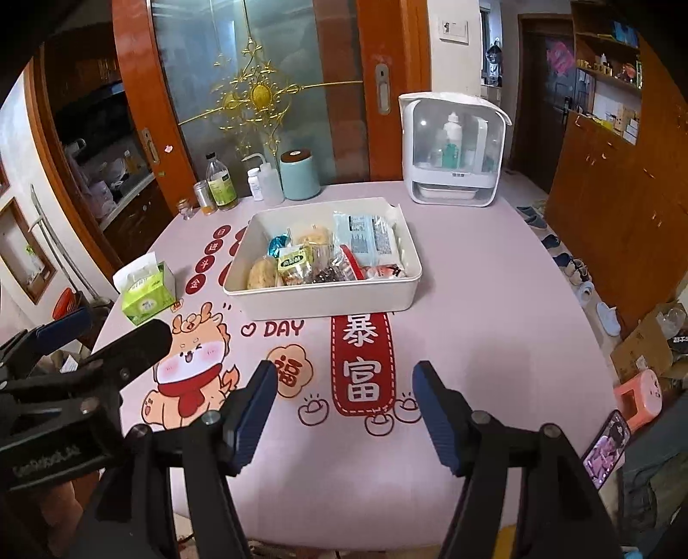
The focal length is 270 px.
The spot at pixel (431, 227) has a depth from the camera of 587 mm.
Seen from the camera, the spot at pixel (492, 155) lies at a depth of 509 mm.
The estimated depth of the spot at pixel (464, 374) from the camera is 350 mm.
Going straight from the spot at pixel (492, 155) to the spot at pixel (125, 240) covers 1821 mm.
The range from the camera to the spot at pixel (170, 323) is 467 mm.
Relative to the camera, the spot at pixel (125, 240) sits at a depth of 1157 mm.
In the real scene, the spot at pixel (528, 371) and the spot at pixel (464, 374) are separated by 117 mm, point to point.
